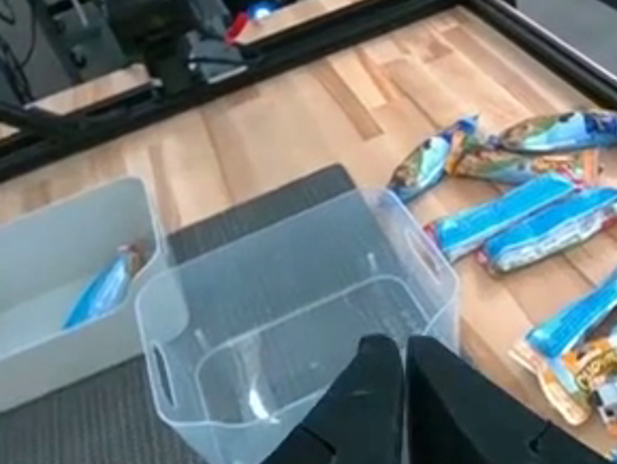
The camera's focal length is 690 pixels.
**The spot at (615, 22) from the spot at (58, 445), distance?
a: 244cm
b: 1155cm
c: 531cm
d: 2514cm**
a

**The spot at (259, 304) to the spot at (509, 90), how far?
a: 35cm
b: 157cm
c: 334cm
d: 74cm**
a

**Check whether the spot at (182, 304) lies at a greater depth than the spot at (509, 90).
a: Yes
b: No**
b

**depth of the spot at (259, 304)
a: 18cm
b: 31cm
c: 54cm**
c

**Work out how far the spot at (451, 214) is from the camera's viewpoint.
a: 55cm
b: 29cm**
a

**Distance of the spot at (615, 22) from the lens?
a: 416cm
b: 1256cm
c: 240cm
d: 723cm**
c

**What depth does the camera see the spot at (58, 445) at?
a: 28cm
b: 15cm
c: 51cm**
c

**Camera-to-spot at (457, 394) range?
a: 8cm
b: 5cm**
a

